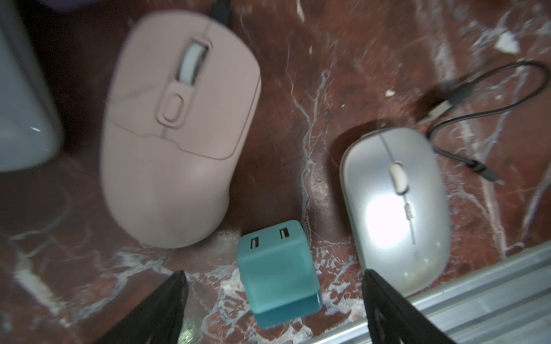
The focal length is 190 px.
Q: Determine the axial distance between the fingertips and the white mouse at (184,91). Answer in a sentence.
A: The forward distance from the fingertips along the approach axis to the white mouse at (184,91) is 0.7 inches.
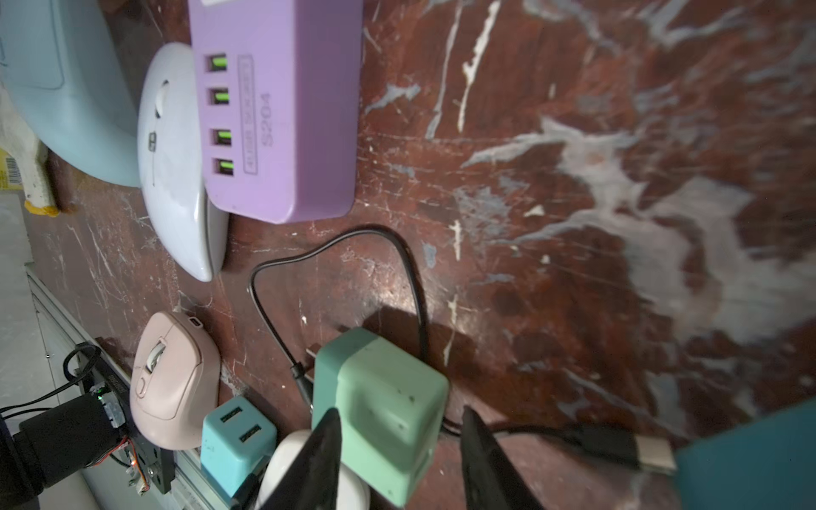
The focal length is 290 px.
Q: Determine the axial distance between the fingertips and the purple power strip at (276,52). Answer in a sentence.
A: The forward distance from the fingertips along the approach axis to the purple power strip at (276,52) is 1.3 inches.
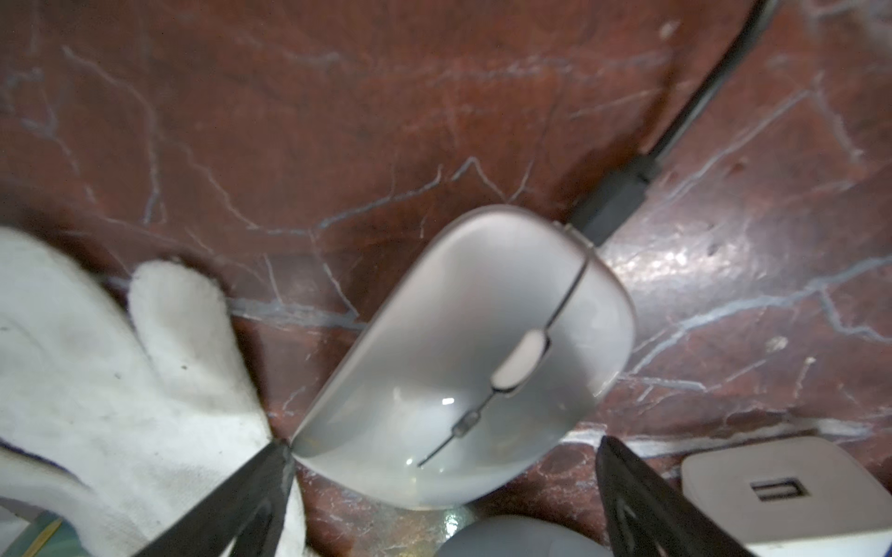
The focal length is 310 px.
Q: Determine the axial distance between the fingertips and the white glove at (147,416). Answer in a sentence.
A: The forward distance from the fingertips along the approach axis to the white glove at (147,416) is 0.6 inches.
